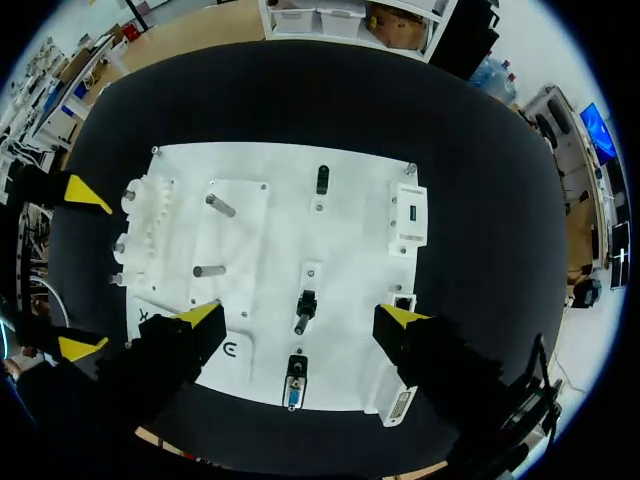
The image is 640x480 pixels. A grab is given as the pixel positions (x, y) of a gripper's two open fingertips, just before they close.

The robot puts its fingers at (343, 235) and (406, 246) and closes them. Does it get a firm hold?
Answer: No

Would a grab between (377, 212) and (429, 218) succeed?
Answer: Yes

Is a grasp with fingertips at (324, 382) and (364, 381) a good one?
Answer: No

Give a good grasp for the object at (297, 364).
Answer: [[273, 372], [319, 378]]

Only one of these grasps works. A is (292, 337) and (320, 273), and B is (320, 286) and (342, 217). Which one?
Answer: A

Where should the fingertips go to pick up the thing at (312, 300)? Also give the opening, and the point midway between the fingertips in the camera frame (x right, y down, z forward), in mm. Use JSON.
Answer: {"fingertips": [[283, 303], [328, 308]], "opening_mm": 35, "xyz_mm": [-2, 55, 156]}

